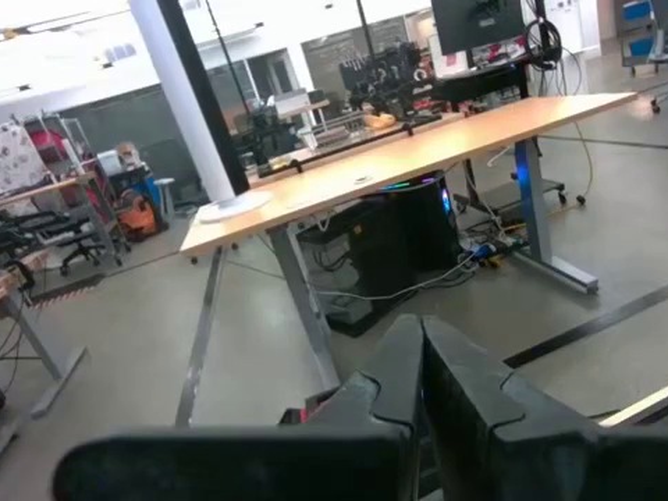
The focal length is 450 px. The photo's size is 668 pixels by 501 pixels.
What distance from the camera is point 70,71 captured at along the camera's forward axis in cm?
440.2

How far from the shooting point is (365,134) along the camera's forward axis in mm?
2475

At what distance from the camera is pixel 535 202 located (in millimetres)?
2037

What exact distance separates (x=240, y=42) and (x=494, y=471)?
4366mm

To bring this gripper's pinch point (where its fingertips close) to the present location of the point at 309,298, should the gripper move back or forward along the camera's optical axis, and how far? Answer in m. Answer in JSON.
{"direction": "forward", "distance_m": 1.789}

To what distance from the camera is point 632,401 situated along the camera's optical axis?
1.299 m

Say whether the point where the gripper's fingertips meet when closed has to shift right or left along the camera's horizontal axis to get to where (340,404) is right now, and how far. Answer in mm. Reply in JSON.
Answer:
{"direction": "left", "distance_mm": 20}

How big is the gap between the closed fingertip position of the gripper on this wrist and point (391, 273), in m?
2.153

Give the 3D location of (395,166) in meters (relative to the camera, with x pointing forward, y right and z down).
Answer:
(1.680, 0.235, -0.315)

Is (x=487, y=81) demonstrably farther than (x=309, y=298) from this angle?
Yes

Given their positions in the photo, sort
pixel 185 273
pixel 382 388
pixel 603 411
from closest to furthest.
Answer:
1. pixel 382 388
2. pixel 603 411
3. pixel 185 273

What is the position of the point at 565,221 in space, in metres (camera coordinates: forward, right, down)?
(2.570, 1.389, -0.172)

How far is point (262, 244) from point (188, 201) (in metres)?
1.526

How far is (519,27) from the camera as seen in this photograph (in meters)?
2.385

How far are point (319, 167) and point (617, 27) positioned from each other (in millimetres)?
4331

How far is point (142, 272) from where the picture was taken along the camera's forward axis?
4303mm

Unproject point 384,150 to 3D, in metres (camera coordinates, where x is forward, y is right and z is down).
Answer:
(2.040, 0.235, -0.452)

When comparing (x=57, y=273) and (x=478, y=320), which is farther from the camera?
(x=57, y=273)

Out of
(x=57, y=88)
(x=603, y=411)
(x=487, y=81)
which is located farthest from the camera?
(x=57, y=88)

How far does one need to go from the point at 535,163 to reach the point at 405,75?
112.3cm

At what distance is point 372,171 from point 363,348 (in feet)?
2.624

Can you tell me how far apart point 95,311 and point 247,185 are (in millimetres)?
2512

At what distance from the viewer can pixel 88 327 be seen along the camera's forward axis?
11.049 feet

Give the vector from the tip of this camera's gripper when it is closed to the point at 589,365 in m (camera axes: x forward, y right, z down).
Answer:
(1.387, 0.879, 0.385)

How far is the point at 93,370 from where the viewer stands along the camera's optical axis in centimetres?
268.6

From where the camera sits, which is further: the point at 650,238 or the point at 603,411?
the point at 650,238

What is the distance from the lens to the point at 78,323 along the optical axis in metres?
3.525
